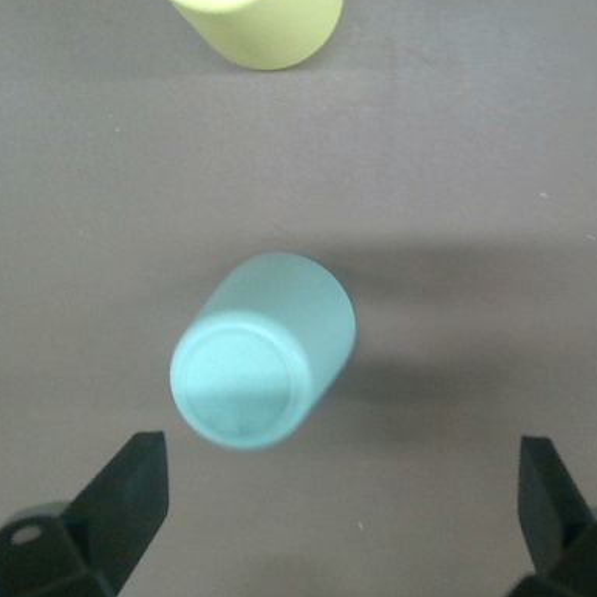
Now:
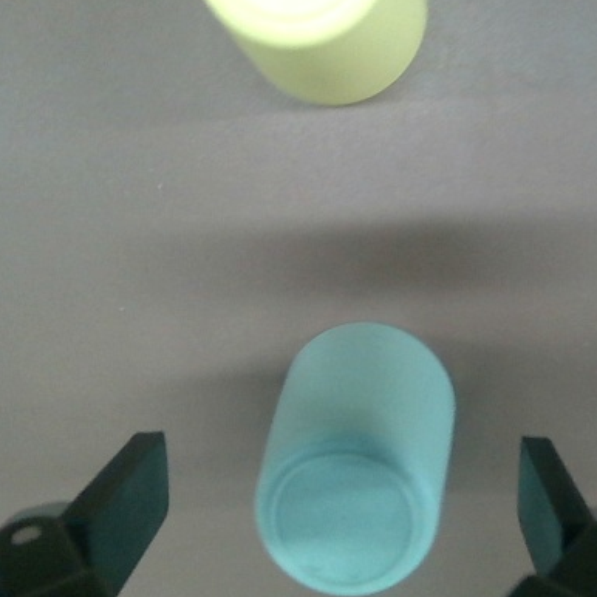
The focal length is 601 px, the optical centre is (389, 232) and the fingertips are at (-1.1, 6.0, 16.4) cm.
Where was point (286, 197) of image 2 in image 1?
[223, 145]
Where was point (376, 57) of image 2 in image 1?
[291, 29]
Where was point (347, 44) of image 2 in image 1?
[259, 13]
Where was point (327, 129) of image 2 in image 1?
[258, 89]
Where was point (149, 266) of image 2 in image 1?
[107, 197]
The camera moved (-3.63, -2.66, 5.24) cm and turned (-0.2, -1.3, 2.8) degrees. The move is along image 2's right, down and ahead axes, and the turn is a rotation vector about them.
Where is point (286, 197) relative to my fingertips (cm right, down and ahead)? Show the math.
Same point in image 1: (223, 145)
Lens distortion: small
With the camera's turn undone = (223, 145) rotated by (0.2, 1.3, -2.8) degrees = (233, 151)
Parallax in x = 233 - 286 = -53 px
Pixels from centre = 233 - 389 = -156 px
Depth = (focal length * move right - pixels from centre * move ahead) / parallax = (601 * (-3.63) - (-156) * 5.24) / (-53) = (-2181.63 - (-817.44)) / (-53) = -1364.19 / (-53) = 25.7 cm
Right of the camera = (x - centre x) * depth / focal length = (286 - 389) * 25.7 / 601 = -4.4 cm
Down from the camera = (y - centre y) * depth / focal length = (197 - 232) * 25.7 / 601 = -1.5 cm
From the fingertips = (right, down, depth) - fingertips = (-4.4, -1.5, 25.7) - (-1.1, 6.0, 16.4) = (-3.3, -7.5, 9.3) cm
Between the fingers? no
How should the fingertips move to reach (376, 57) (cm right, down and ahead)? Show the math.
Same point in image 1: (291, 29)
Lens distortion: small
With the camera's turn undone = (291, 29) rotated by (0.2, 1.3, -2.8) degrees = (295, 32)
Parallax in x = 295 - 376 = -81 px
Pixels from centre = 295 - 389 = -94 px
Depth = (focal length * move right - pixels from centre * move ahead) / parallax = (601 * (-3.63) - (-94) * 5.24) / (-81) = (-2181.63 - (-492.56)) / (-81) = -1689.07 / (-81) = 20.9 cm
Right of the camera = (x - centre x) * depth / focal length = (376 - 389) * 20.9 / 601 = -0.5 cm
Down from the camera = (y - centre y) * depth / focal length = (57 - 232) * 20.9 / 601 = -6.1 cm
From the fingertips = (right, down, depth) - fingertips = (-0.5, -6.1, 20.9) - (-1.1, 6.0, 16.4) = (0.6, -12.1, 4.5) cm
Between the fingers? no
